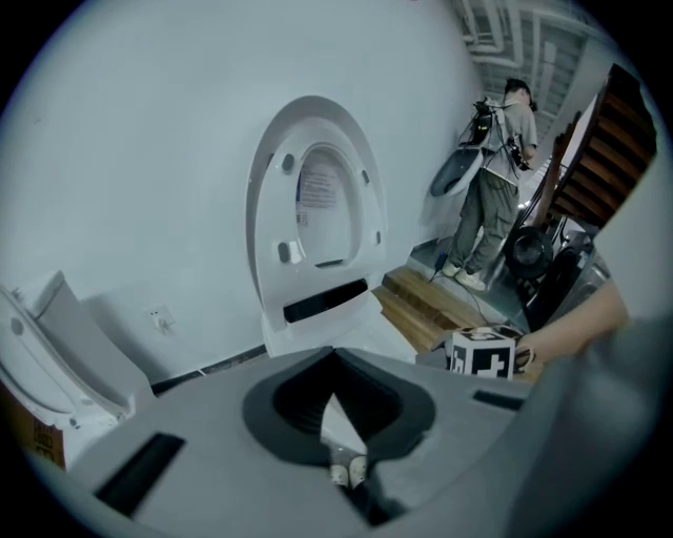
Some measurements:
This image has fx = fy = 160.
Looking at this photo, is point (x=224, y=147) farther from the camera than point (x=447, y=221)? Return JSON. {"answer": false}
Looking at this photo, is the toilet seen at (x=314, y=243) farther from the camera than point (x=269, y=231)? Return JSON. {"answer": true}
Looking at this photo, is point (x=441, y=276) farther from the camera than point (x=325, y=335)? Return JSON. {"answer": true}
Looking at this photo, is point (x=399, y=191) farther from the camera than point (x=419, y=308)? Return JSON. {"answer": false}
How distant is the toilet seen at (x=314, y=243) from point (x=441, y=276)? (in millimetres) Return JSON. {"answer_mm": 1238}
